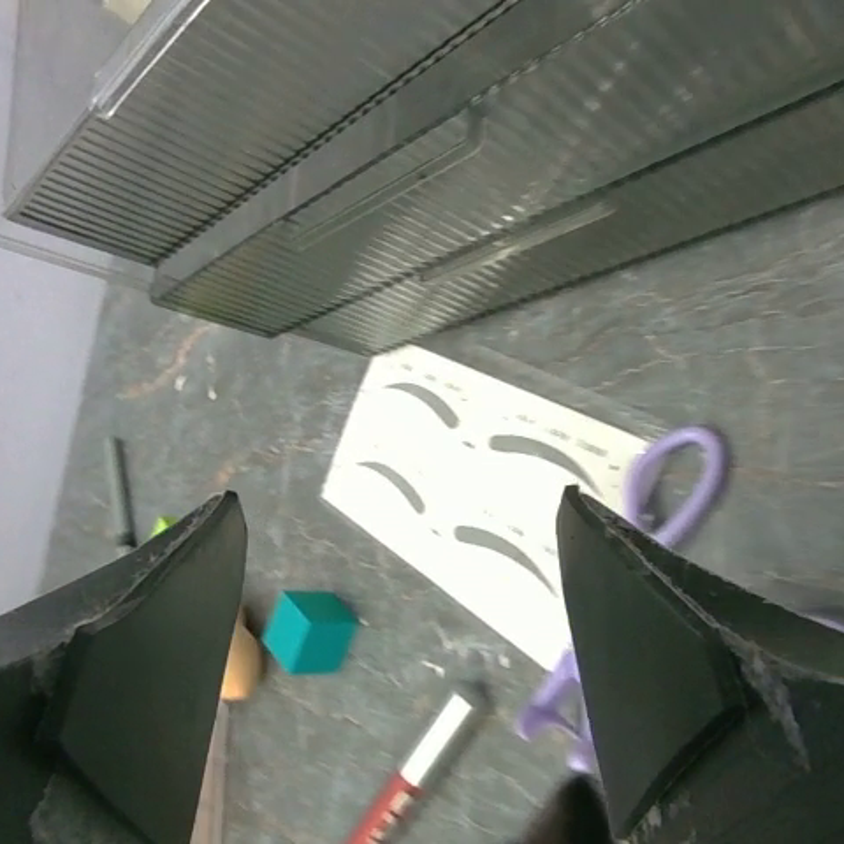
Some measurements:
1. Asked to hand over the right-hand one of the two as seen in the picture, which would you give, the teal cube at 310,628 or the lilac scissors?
the lilac scissors
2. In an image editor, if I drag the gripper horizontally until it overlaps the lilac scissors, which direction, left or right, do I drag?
right
